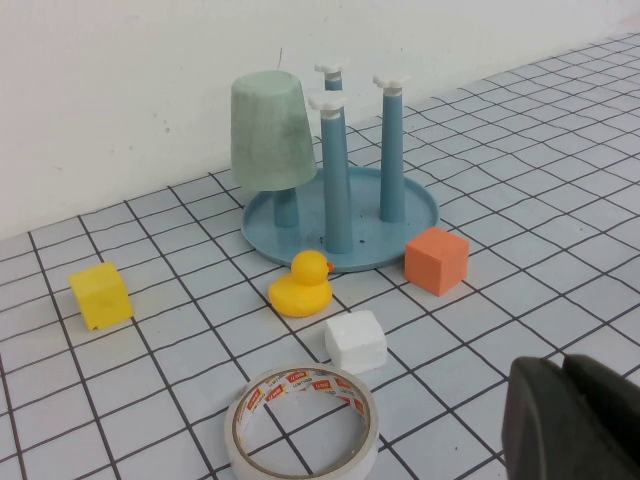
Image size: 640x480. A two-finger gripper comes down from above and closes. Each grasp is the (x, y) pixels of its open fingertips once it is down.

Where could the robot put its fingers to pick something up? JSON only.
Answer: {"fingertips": [[67, 321], [138, 294]]}

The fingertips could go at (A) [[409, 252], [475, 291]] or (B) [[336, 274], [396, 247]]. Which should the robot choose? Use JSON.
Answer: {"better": "A", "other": "misses"}

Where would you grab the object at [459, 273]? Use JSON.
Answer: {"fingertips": [[398, 257], [475, 294]]}

